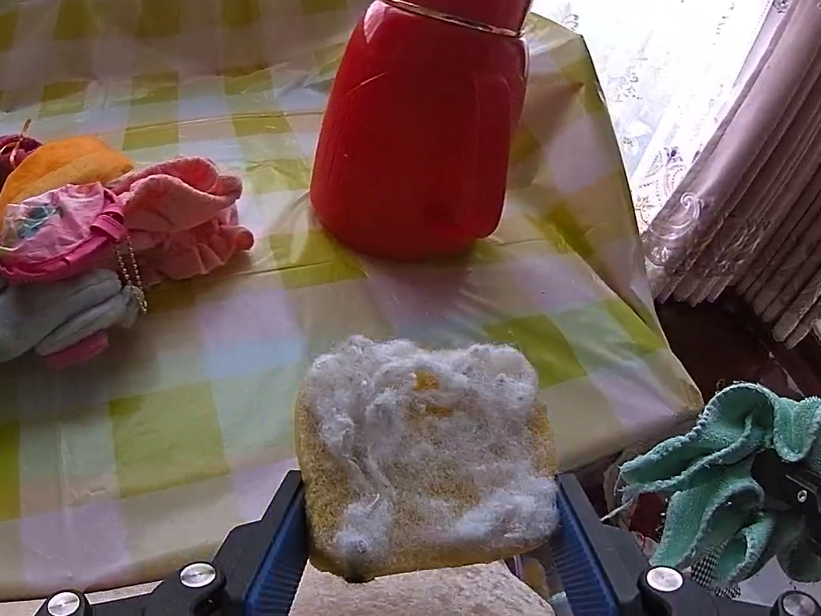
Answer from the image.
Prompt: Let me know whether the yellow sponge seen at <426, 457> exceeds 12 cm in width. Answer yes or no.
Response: No

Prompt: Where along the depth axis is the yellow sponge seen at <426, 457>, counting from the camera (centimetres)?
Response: It's about 10.8 cm away.

